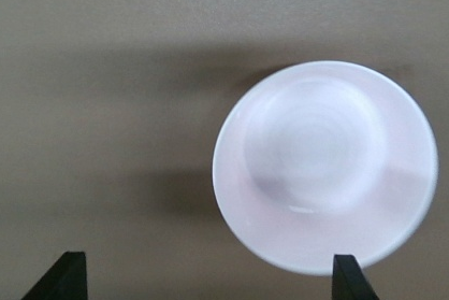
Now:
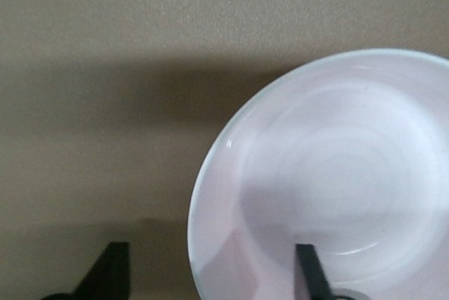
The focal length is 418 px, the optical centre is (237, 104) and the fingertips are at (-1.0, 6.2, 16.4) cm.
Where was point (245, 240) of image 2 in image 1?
[247, 180]
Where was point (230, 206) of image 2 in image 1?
[238, 159]
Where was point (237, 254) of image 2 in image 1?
[243, 190]
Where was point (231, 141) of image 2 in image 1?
[239, 114]
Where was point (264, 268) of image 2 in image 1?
[260, 198]
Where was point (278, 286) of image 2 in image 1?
[270, 212]
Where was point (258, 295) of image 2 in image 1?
[257, 216]
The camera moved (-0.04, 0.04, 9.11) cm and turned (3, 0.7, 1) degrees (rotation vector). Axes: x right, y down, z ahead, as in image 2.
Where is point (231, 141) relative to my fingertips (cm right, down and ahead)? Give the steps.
Match in image 1: (239, 114)
Lens distortion: small
Without the rotation = (239, 114) rotated by (-3, -0.7, -1) degrees = (234, 136)
Disparity in y = 136 - 141 = -5 px, too small to triangulate
Estimated depth ~ 16.8 cm
Right of the camera = (x - centre x) * depth / focal length = (231 - 237) * 16.8 / 418 = -0.2 cm
Down from the camera = (y - centre y) * depth / focal length = (141 - 104) * 16.8 / 418 = 1.5 cm
From the fingertips = (right, down, depth) - fingertips = (-0.2, 1.5, 16.8) - (-1.0, 6.2, 16.4) = (0.8, -4.7, 0.4) cm
Would closing now pinch that exact spot? no
